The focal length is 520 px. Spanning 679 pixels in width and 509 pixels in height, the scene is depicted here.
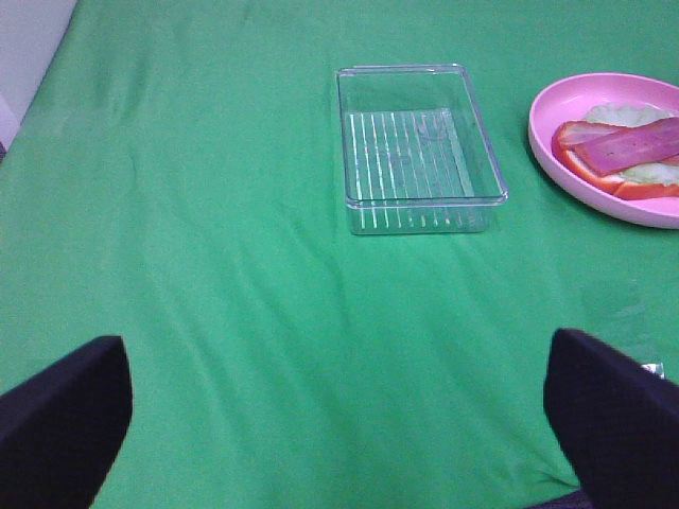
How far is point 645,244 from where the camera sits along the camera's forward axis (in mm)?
461

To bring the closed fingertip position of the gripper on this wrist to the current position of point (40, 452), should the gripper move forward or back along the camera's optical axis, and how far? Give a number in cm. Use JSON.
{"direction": "back", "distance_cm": 3.4}

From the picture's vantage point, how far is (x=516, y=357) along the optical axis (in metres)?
0.390

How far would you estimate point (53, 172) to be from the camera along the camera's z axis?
504 millimetres

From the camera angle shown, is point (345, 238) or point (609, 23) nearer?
point (345, 238)

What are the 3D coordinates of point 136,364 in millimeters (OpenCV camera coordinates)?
(-145, 96, 381)

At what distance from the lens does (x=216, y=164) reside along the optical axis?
20.30 inches

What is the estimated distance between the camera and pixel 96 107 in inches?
22.33

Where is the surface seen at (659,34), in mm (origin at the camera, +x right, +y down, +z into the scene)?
(416, -255, 683)

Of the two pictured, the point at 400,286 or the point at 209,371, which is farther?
the point at 400,286

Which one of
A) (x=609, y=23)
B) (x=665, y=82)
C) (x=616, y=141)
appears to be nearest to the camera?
(x=616, y=141)

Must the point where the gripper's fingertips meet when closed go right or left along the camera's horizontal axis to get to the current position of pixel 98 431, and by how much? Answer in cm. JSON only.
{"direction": "left", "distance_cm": 4.8}

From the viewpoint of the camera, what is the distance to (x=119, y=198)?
0.484m

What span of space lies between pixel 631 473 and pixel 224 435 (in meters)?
0.303

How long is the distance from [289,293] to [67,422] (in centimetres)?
32.7

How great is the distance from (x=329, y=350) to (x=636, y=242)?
0.287m

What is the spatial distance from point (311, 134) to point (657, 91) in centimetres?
36.9

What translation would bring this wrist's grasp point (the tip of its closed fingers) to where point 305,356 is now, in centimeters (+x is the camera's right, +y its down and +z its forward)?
(-2.4, 6.1, 26.6)

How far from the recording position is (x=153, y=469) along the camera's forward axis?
0.337m

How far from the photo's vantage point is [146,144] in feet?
1.744

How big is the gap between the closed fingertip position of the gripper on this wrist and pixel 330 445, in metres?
0.252

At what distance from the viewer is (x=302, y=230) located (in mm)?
463

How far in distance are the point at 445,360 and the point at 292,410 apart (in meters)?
0.117

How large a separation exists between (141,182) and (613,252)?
43.0cm

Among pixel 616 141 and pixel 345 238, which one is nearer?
pixel 345 238

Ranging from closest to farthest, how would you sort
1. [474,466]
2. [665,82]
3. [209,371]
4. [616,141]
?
[474,466] → [209,371] → [616,141] → [665,82]

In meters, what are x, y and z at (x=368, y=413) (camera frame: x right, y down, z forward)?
(0.021, 0.125, 0.361)
